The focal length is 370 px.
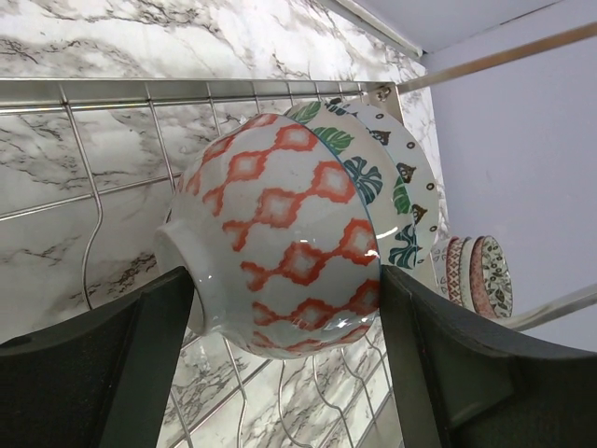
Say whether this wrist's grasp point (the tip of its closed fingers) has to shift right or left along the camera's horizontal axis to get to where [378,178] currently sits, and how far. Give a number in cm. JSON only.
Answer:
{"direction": "right", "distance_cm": 3.9}

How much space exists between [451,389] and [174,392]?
0.19 meters

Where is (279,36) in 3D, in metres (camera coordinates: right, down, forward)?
(-0.021, -0.178, 0.337)

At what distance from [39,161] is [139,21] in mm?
111

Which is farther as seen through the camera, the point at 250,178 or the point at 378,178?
the point at 378,178

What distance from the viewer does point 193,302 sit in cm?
14.2

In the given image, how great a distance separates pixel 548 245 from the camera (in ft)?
2.10

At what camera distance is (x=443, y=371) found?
8.2cm

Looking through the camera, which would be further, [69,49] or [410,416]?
[69,49]

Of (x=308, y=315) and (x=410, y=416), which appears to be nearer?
(x=410, y=416)

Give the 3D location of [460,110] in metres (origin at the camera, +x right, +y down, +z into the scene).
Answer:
(0.303, -0.226, 0.694)

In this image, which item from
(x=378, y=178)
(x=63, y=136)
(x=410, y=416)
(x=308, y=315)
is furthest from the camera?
(x=63, y=136)

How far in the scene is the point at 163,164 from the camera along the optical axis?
0.756 ft

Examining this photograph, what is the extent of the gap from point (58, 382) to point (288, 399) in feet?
0.87

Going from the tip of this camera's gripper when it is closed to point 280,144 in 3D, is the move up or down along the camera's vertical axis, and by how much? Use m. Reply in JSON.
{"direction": "up", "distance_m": 0.049}

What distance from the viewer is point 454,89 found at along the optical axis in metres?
0.69

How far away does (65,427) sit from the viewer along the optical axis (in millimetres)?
68

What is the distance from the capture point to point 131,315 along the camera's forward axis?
0.314ft

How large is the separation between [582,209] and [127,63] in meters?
0.70

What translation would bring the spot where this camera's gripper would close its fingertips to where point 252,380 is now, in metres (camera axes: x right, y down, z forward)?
(-0.030, 0.095, 0.124)

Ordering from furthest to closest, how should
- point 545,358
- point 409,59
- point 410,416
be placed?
1. point 409,59
2. point 410,416
3. point 545,358

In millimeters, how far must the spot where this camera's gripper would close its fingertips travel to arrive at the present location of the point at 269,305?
26

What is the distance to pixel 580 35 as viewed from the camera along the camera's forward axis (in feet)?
0.90

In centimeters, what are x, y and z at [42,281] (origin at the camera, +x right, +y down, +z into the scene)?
(-12.4, 2.5, 17.3)

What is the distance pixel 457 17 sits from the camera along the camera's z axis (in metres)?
0.59

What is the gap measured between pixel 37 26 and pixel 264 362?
0.25m

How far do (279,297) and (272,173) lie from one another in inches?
1.65
